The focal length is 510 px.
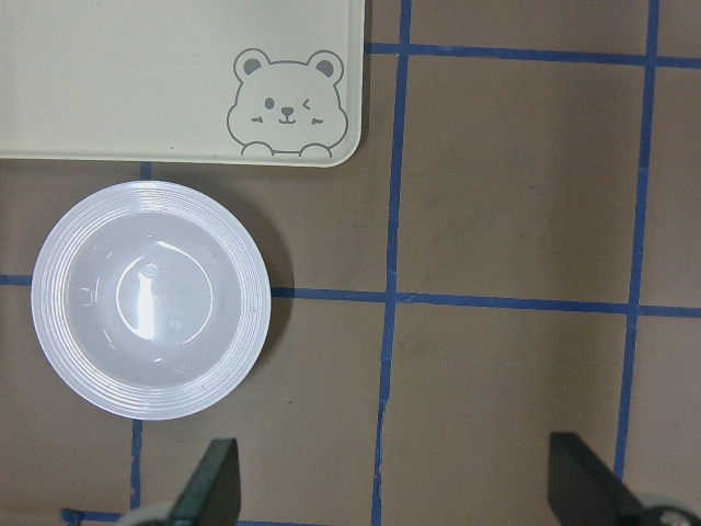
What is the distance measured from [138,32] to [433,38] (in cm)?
28.3

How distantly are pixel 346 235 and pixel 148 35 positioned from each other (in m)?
0.270

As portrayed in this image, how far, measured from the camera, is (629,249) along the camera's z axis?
0.495 meters

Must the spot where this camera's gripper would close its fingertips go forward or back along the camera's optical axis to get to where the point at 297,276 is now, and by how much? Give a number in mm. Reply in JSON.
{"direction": "forward", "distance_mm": 341}

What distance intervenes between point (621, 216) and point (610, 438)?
220 mm

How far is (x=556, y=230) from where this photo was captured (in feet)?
1.626

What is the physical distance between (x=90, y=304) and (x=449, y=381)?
357 mm

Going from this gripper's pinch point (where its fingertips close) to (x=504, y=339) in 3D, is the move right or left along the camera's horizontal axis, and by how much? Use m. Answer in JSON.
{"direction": "right", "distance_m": 0.137}

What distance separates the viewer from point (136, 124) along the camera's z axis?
493 mm

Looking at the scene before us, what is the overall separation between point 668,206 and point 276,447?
452 mm

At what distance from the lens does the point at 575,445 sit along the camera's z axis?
0.136 m

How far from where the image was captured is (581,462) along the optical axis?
0.127m

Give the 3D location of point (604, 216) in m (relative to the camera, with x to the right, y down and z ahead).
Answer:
(0.244, -0.045, 0.494)

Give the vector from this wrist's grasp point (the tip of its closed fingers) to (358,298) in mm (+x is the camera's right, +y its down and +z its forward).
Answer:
(-6, -23, 342)

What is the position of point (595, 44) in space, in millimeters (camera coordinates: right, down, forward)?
(232, -210, 486)

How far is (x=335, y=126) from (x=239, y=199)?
0.118 m

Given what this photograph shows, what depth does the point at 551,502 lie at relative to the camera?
0.475ft

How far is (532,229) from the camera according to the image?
0.496 m

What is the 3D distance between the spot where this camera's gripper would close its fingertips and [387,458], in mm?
376

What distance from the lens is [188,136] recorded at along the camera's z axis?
0.493 metres

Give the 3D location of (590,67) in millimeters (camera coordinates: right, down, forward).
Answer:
(228, -188, 487)

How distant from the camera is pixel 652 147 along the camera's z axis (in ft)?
1.609
